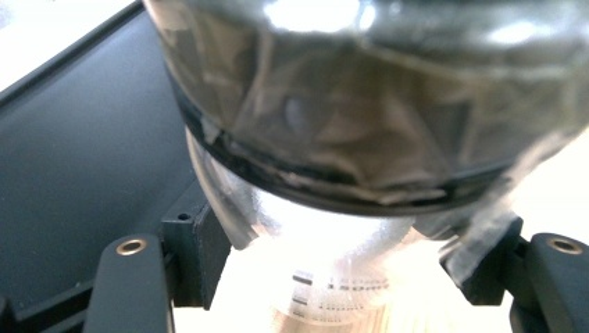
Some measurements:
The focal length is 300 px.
Depth of the spot at (146,35) from the viewer (centimetres)? No need to be exact. Format: JSON -> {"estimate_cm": 26}
Report the point-to-point distance between the spot at (122,296) and the spot at (146,35). Answer in centimetres. No need to be exact. Format: JSON -> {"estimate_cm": 26}
How much distance separates the camera from the spot at (192,237) (centimetres)? No need to be exact. Format: JSON -> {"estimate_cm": 7}
What's the depth of the spot at (75,68) in this frame (centimetres)? No need to be exact. Format: JSON -> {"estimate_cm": 24}
